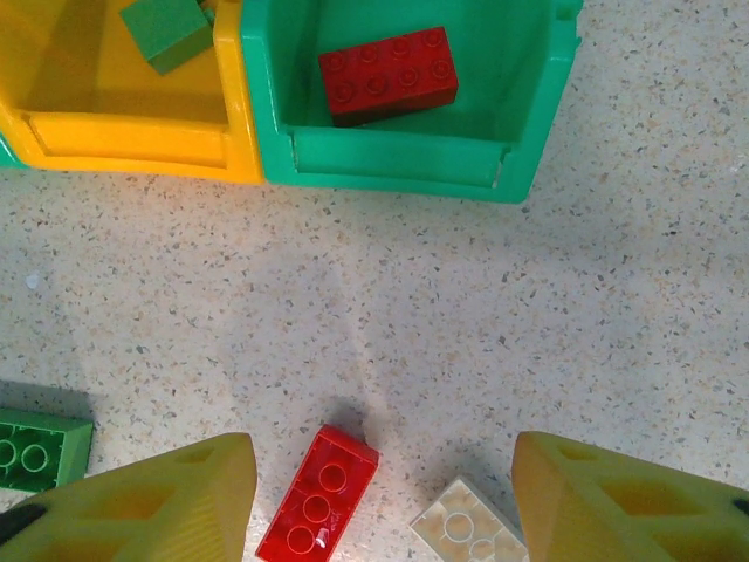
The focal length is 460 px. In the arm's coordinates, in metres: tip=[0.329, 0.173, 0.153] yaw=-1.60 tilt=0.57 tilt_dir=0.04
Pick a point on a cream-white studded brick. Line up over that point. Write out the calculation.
Cream-white studded brick: at (474, 529)
Where the gripper would land: (395, 385)
Error right in the picture ≈ 0.035 m
Error up in the picture ≈ -0.063 m
Picture right, in the arm's axes = (cos(yaw), sin(yaw)) = (cos(-1.60), sin(-1.60)) = (-0.029, -1.000)
Picture up, in the arm's axes = (-sin(yaw), cos(yaw)) = (1.000, -0.029)
Move = error right × picture right + error up × picture up = 0.035 × (-0.029, -1.000) + (-0.063) × (1.000, -0.029) = (-0.064, -0.033) m
New position = tip + move = (0.329, 0.173) + (-0.064, -0.033) = (0.265, 0.140) m
Distance to move = √((-0.064)² + (-0.033)²) = 0.072 m
Lined up before the move (within 0.02 m)? 0.072 ≥ 0.02, so no
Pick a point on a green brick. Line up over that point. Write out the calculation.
Green brick: at (164, 29)
Where the gripper would land: (395, 385)
Error right in the picture ≈ -0.115 m
Error up in the picture ≈ 0.182 m
Picture right, in the arm's axes = (cos(yaw), sin(yaw)) = (cos(-1.60), sin(-1.60)) = (-0.029, -1.000)
Picture up, in the arm's axes = (-sin(yaw), cos(yaw)) = (1.000, -0.029)
Move = error right × picture right + error up × picture up = -0.115 × (-0.029, -1.000) + 0.182 × (1.000, -0.029) = (0.185, 0.110) m
New position = tip + move = (0.329, 0.173) + (0.185, 0.110) = (0.514, 0.283) m
Distance to move = √(0.185² + 0.110²) = 0.215 m
Lined up before the move (within 0.02 m)? 0.215 ≥ 0.02, so no
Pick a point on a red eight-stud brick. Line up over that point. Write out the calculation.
Red eight-stud brick: at (389, 74)
Where the gripper would land: (395, 385)
Error right in the picture ≈ 0.000 m
Error up in the picture ≈ 0.150 m
Picture right, in the arm's axes = (cos(yaw), sin(yaw)) = (cos(-1.60), sin(-1.60)) = (-0.029, -1.000)
Picture up, in the arm's axes = (-sin(yaw), cos(yaw)) = (1.000, -0.029)
Move = error right × picture right + error up × picture up = 0.000 × (-0.029, -1.000) + 0.150 × (1.000, -0.029) = (0.150, -0.004) m
New position = tip + move = (0.329, 0.173) + (0.150, -0.004) = (0.479, 0.169) m
Distance to move = √(0.150² + (-0.004)²) = 0.150 m
Lined up before the move (within 0.02 m)? 0.150 ≥ 0.02, so no
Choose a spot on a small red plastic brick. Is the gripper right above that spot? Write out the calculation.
Small red plastic brick: at (318, 492)
Where the gripper would land: (395, 385)
Error right in the picture ≈ -0.036 m
Error up in the picture ≈ -0.047 m
Picture right, in the arm's axes = (cos(yaw), sin(yaw)) = (cos(-1.60), sin(-1.60)) = (-0.029, -1.000)
Picture up, in the arm's axes = (-sin(yaw), cos(yaw)) = (1.000, -0.029)
Move = error right × picture right + error up × picture up = -0.036 × (-0.029, -1.000) + (-0.047) × (1.000, -0.029) = (-0.046, 0.037) m
New position = tip + move = (0.329, 0.173) + (-0.046, 0.037) = (0.283, 0.210) m
Distance to move = √((-0.046)² + 0.037²) = 0.059 m
Lined up (within 0.02 m)? 0.059 ≥ 0.02, so no
